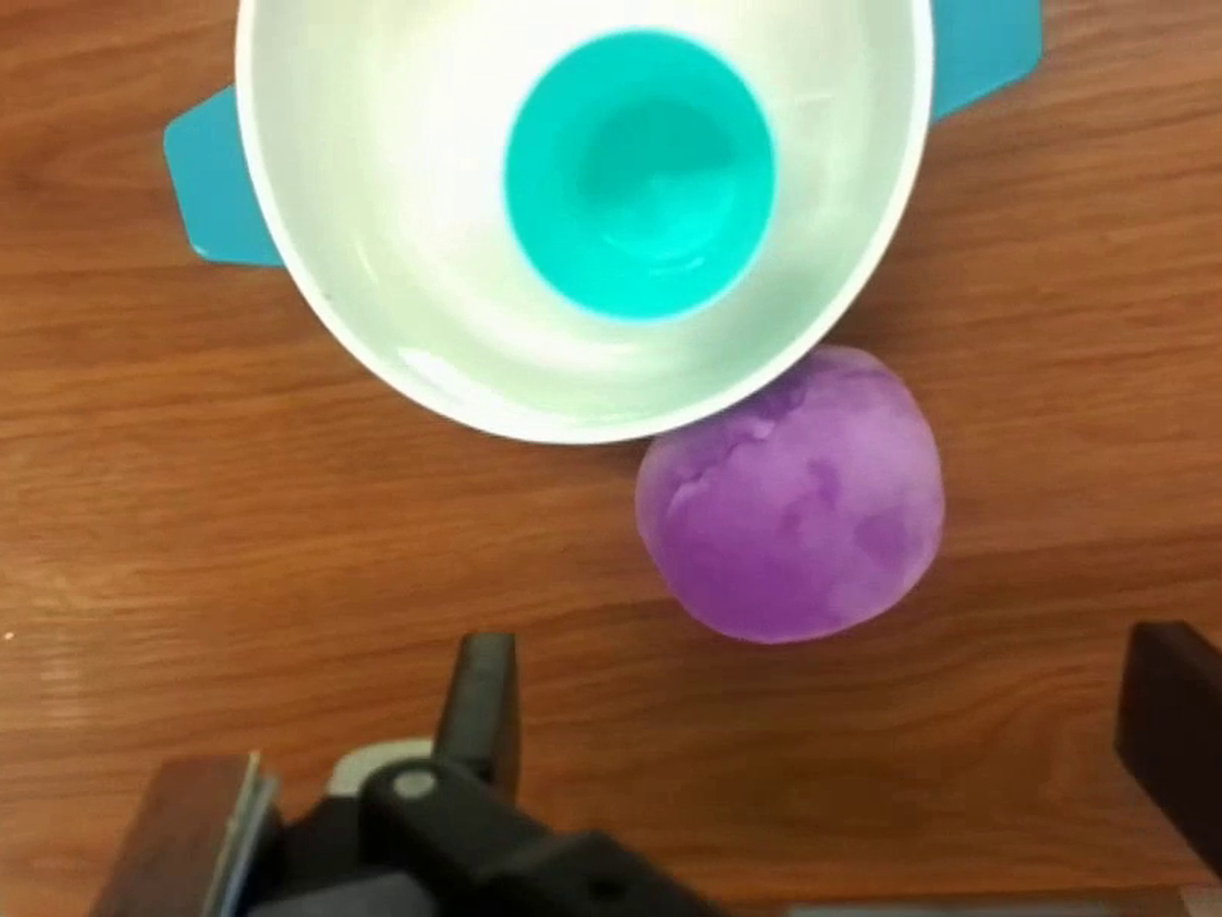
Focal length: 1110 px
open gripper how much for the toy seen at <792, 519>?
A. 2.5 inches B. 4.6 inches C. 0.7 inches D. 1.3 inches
A.
